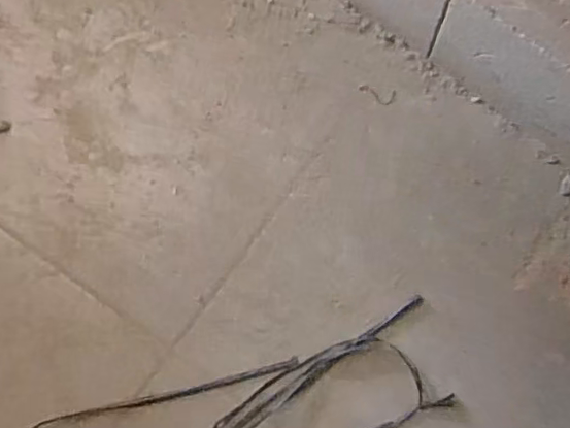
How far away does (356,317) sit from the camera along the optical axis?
25.12 inches

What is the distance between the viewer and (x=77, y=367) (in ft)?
2.180

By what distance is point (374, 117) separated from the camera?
64.9 centimetres

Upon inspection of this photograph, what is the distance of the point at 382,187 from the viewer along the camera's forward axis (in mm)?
635

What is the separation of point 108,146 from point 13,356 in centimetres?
23.7

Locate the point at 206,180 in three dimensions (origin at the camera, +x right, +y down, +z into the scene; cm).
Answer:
(-8.0, -3.4, 66.1)

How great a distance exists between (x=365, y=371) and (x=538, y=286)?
203mm

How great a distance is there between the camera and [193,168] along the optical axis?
0.663m

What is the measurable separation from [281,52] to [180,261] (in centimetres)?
24.4

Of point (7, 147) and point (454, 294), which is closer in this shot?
point (454, 294)

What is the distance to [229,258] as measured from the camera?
657mm

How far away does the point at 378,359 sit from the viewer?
631 millimetres

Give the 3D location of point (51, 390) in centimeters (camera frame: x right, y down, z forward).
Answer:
(-23.9, 18.2, 66.6)

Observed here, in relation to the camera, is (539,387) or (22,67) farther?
(22,67)

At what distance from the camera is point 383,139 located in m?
0.644

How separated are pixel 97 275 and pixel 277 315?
19.1cm

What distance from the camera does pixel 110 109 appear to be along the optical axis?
2.226 feet

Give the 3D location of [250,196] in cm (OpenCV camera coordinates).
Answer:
(-3.5, -1.8, 65.9)

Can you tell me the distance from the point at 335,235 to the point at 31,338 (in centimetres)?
33.2
